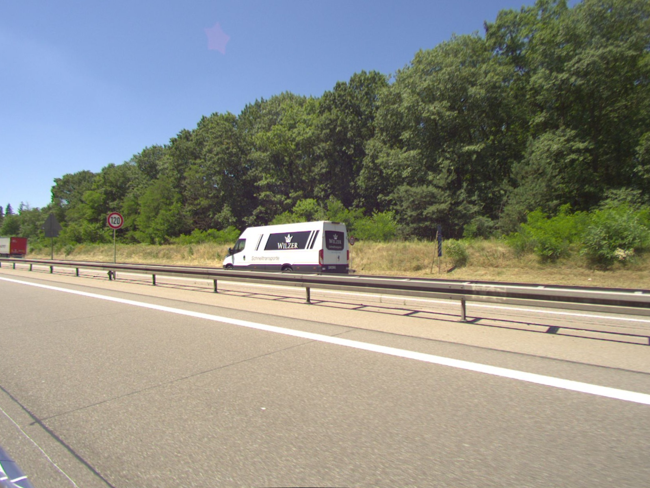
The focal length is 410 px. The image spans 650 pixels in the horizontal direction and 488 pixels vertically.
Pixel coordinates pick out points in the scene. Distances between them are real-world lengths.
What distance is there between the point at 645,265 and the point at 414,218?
19154 mm

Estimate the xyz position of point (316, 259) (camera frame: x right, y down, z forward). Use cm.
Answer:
(-36, 61, 1662)

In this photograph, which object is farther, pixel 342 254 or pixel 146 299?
pixel 342 254

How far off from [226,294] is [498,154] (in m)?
38.3

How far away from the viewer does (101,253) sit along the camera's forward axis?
223 ft

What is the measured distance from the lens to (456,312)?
905cm

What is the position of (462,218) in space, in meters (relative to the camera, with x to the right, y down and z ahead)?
(13.00, -2.35, 39.19)

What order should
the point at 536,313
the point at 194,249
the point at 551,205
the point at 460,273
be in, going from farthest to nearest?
the point at 194,249 > the point at 551,205 > the point at 460,273 > the point at 536,313

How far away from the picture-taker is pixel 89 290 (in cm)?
1376

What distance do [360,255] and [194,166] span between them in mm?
62157

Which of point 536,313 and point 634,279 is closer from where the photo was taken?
point 536,313

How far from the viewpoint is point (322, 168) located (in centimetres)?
5313

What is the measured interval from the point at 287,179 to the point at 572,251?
43.4 meters

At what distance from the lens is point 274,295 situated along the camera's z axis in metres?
12.6

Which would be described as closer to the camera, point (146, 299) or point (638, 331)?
point (638, 331)

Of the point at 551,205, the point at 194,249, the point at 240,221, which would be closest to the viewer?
the point at 551,205

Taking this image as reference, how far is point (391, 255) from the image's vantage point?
16.0 meters

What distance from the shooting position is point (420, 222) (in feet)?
130

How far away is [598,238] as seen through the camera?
23.5m

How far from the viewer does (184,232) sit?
224 ft

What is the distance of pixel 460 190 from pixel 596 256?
15.7 metres

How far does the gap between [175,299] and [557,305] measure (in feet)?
30.6

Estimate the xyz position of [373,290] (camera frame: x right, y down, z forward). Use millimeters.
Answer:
(1036, 968, 8720)
